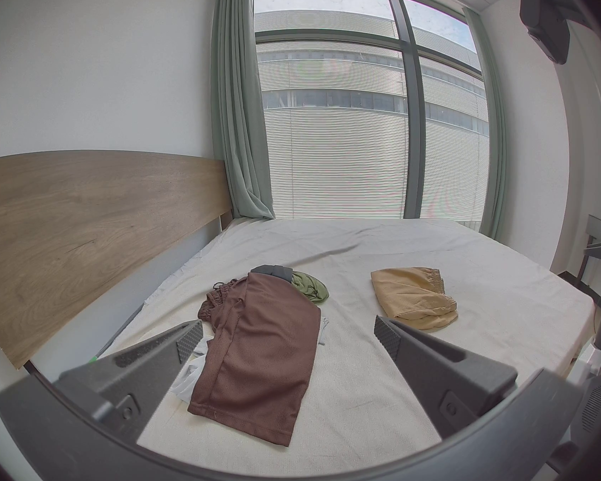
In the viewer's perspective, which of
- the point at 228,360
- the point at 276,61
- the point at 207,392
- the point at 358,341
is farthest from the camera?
the point at 276,61

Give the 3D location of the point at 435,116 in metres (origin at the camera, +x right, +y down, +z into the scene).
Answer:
(1.266, -1.106, 1.258)

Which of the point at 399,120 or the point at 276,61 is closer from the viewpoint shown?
the point at 276,61

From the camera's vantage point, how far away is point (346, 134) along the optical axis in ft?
4.440

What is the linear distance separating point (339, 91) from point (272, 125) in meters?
0.638

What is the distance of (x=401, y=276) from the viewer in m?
0.582

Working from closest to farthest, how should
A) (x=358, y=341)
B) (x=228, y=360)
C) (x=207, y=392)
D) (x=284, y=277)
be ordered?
(x=207, y=392) < (x=228, y=360) < (x=358, y=341) < (x=284, y=277)

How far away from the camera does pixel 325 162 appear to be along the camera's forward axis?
1414 mm

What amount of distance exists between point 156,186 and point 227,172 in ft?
2.496

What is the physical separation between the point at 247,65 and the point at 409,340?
164.8 centimetres

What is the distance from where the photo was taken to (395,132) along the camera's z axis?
1.376 metres

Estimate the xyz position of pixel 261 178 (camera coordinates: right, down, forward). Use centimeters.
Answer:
(-28.8, -46.7, 132.2)

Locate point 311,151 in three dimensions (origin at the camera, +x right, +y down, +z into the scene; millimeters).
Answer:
(97, -709, 1372)

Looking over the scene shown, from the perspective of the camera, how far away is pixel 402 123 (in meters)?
1.351

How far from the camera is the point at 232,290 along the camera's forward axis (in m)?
0.472

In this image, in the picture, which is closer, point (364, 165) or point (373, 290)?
point (373, 290)

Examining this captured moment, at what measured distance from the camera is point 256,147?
4.007 ft

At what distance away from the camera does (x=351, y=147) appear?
1.392m

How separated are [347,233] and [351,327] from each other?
73.5 centimetres

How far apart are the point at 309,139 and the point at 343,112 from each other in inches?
14.77

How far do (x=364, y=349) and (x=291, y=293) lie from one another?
246 millimetres

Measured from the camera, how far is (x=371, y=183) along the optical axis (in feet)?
4.941

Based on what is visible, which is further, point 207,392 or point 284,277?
point 284,277
